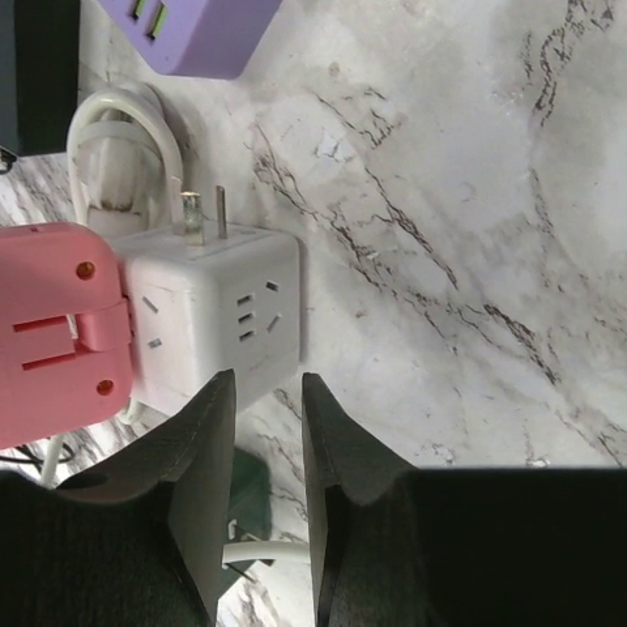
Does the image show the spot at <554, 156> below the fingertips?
no

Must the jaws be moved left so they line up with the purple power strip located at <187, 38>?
yes

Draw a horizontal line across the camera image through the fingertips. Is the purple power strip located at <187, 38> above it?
yes

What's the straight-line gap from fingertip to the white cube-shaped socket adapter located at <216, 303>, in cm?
2.9 centimetres

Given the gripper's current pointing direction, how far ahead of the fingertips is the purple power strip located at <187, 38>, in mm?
82 millimetres

